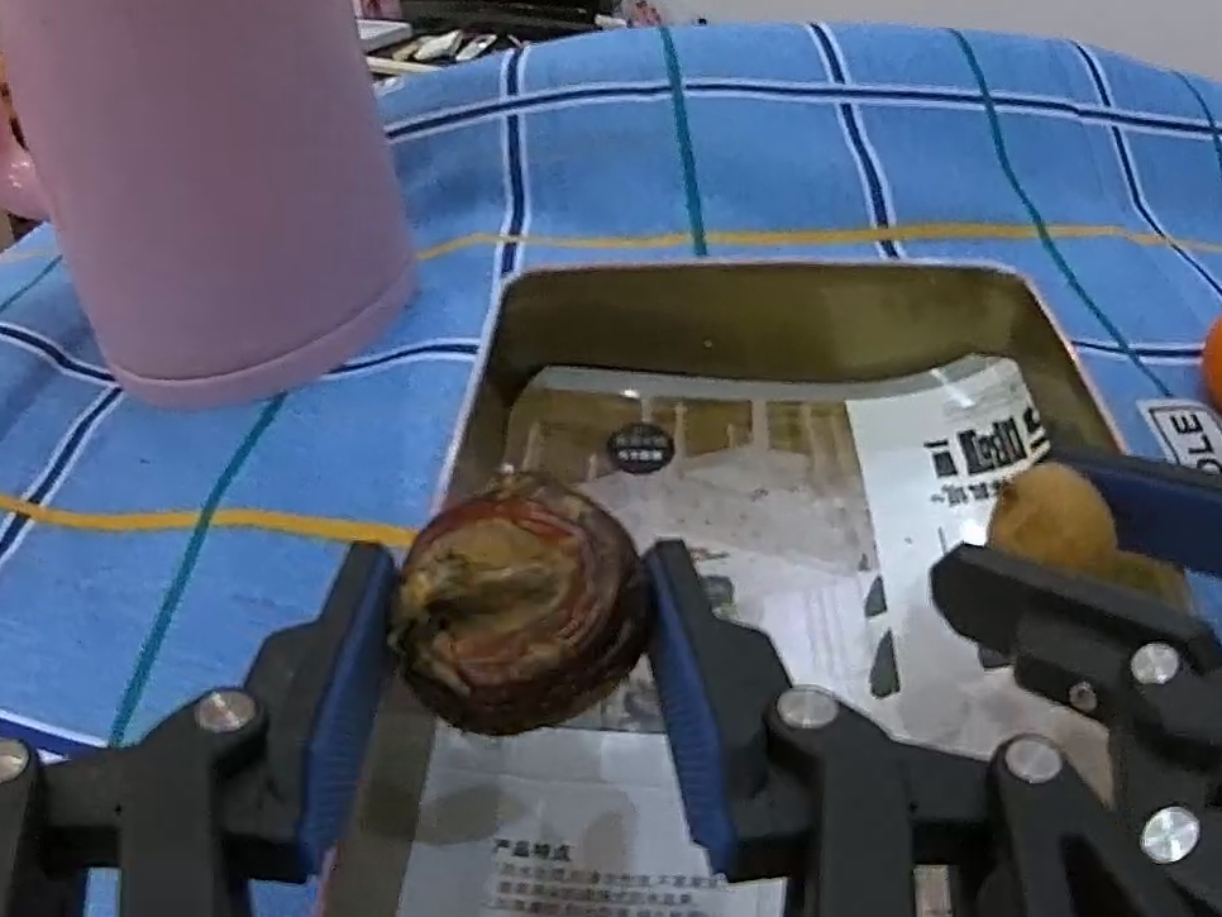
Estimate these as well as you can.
left or right: which way does the dark brown fruit located at (521, 609) go to reach the yellow-green fruit located at (1048, 517)?
(A) right
(B) left
Answer: A
Does the width of the dark brown fruit located at (521, 609) exceed 6 cm?
(A) Yes
(B) No
Answer: B
